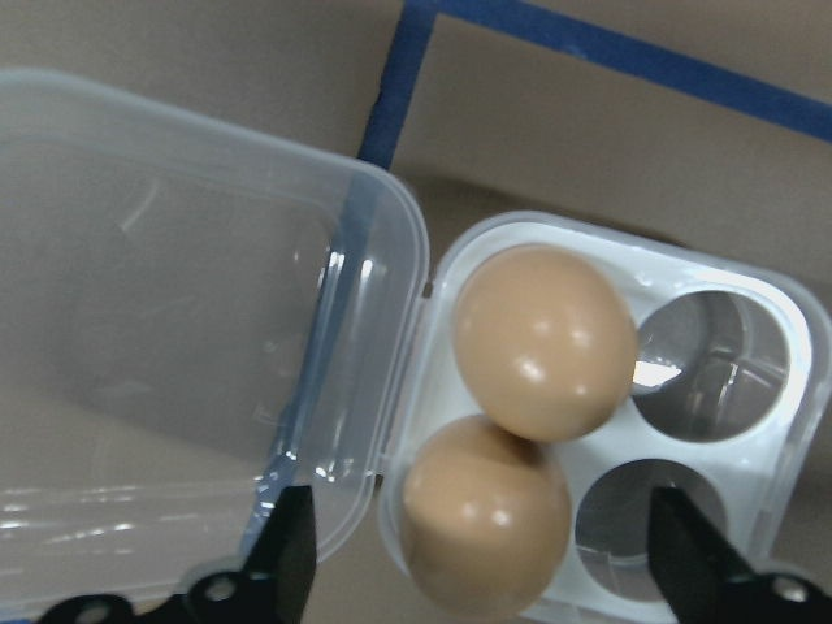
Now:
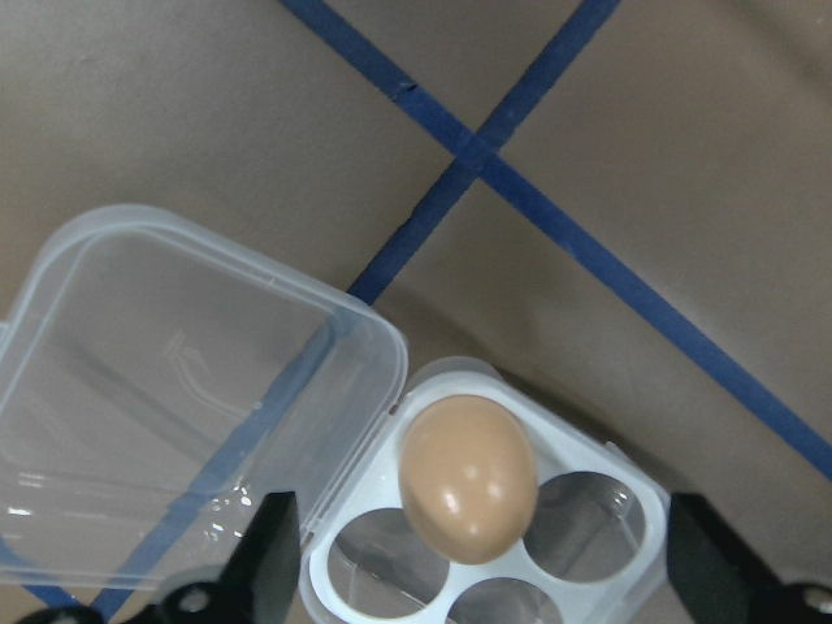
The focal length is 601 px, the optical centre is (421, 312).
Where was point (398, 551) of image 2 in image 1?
hidden
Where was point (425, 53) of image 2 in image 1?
out of view
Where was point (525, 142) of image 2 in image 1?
out of view
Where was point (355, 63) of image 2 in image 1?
out of view
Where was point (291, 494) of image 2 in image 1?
on the gripper
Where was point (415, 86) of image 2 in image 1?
out of view
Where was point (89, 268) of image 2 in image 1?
[51, 286]
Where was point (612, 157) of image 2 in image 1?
out of view
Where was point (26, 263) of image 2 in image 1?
out of view
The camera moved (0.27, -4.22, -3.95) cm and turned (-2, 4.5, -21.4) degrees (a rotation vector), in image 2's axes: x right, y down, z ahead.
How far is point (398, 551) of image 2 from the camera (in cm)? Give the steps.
Match in image 1: hidden, so can't triangulate
Depth by eye: about 22.1 cm
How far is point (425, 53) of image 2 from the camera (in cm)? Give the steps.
Match in image 1: out of view, so can't triangulate
Depth by eye: about 20.5 cm
